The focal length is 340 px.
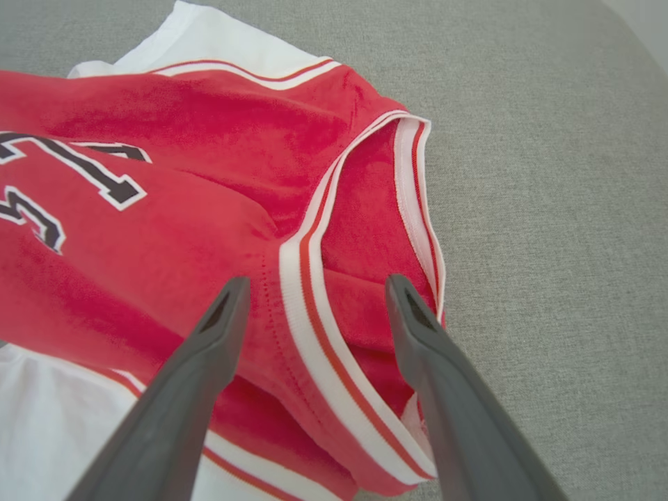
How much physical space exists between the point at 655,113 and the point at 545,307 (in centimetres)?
19.9

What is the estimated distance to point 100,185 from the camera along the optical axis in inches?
5.23

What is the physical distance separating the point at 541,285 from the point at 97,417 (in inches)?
8.57

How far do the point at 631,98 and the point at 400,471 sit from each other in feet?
1.011

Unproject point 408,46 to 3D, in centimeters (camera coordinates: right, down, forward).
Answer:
(5.2, -14.4, 25.1)

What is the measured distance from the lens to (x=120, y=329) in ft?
0.415

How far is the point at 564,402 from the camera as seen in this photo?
0.508 ft

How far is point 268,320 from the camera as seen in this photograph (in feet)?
0.376

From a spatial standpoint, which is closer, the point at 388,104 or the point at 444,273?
the point at 444,273

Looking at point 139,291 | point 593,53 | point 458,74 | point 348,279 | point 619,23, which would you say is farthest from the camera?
point 619,23

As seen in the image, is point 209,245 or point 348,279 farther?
point 348,279

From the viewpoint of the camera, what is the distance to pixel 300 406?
11.5 cm

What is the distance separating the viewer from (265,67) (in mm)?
209

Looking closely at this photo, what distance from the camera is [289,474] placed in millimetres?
120

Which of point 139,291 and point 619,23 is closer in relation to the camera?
point 139,291

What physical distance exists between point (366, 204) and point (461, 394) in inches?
4.99

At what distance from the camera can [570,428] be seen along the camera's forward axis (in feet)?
0.495

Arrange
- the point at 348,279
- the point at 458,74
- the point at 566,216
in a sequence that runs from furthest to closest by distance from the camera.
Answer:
the point at 458,74
the point at 566,216
the point at 348,279

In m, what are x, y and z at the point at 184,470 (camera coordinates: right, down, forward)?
(-0.028, 0.041, 0.060)

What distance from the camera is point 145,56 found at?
0.207m

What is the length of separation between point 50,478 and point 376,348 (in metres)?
0.140

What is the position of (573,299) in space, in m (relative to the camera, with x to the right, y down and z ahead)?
(0.125, 0.025, 0.175)

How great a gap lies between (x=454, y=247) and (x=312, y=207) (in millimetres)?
77
